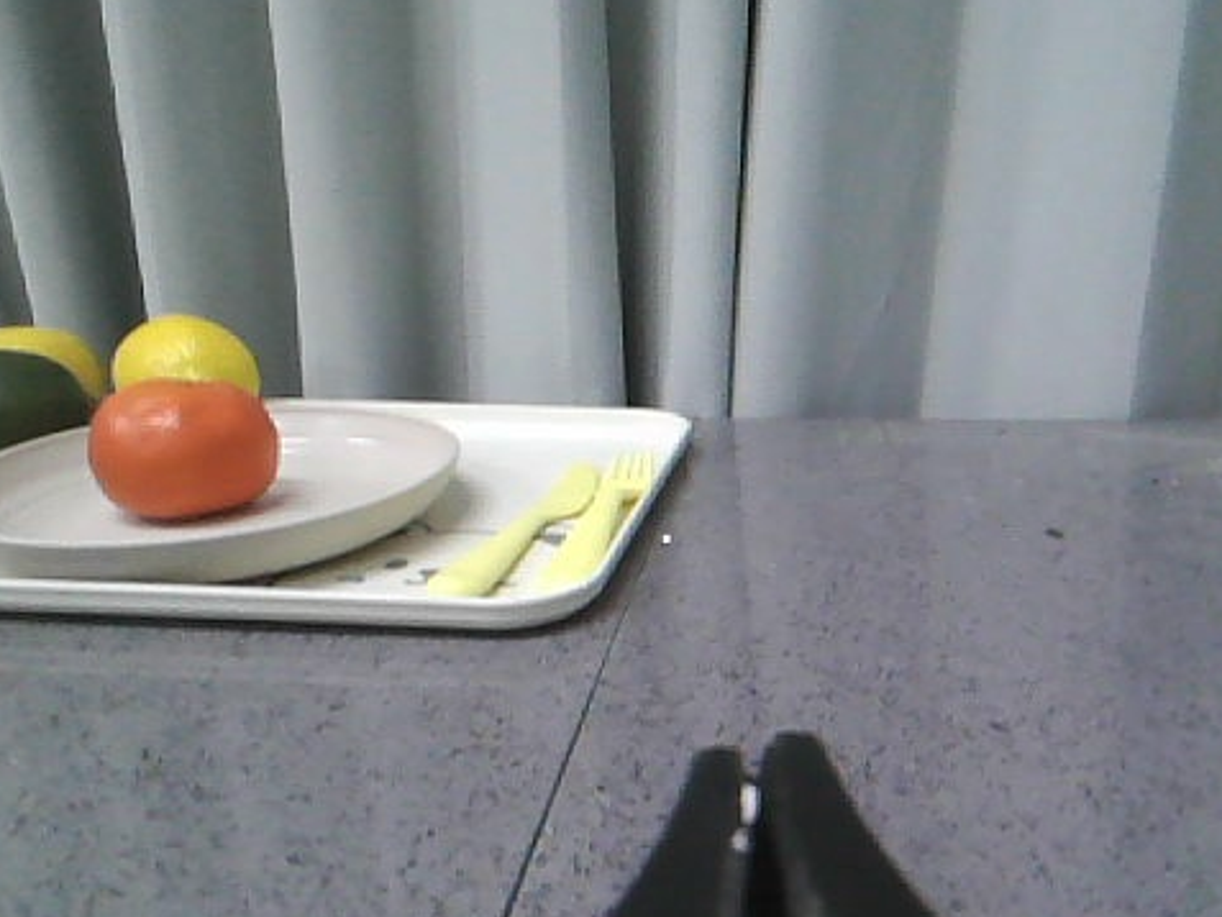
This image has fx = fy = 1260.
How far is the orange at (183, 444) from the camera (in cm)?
51.0
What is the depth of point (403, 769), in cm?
34.9
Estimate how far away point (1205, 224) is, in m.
0.692
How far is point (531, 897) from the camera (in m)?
0.295
